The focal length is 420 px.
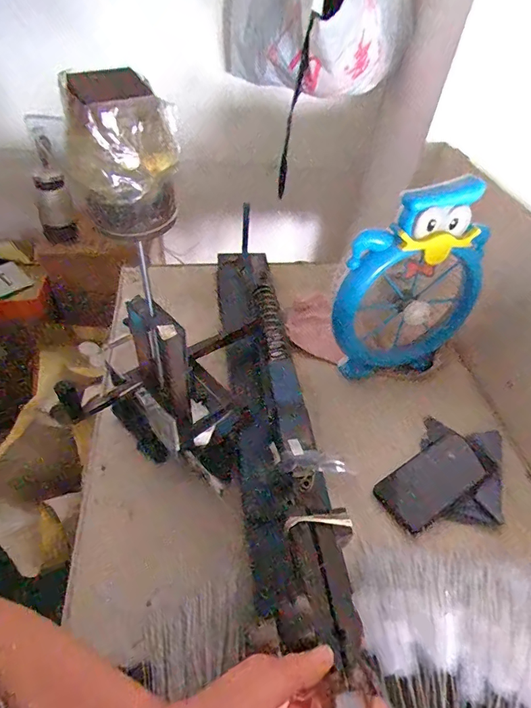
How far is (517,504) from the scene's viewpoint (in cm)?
55.9

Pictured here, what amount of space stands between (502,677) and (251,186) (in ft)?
3.802

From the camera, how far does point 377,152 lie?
1.142 m

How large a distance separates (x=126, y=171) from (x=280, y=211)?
93.1 centimetres

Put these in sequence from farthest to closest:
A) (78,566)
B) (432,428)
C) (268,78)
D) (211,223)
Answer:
1. (211,223)
2. (268,78)
3. (432,428)
4. (78,566)

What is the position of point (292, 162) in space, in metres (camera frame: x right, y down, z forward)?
(0.068, -0.477, 1.038)

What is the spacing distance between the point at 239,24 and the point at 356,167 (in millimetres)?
500

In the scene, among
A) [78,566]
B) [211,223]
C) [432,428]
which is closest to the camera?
[78,566]

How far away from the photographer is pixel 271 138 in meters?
1.054

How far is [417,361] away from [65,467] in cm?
58.4

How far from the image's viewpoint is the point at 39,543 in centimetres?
59.7

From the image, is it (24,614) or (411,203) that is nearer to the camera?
(24,614)

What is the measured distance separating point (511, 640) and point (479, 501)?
23.4cm

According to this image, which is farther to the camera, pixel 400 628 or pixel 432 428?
pixel 432 428

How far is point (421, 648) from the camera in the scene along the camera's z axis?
0.363 m

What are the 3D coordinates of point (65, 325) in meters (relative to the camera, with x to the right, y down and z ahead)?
(-0.266, -0.038, 0.553)

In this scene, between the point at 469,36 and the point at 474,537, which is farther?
the point at 469,36

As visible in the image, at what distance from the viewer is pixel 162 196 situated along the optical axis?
269 millimetres

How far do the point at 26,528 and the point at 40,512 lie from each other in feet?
0.089

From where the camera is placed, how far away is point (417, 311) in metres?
0.608

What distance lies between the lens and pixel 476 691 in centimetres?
32.8

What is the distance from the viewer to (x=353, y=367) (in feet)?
2.307

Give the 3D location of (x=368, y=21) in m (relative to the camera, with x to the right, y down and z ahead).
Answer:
(0.173, -0.557, 0.699)
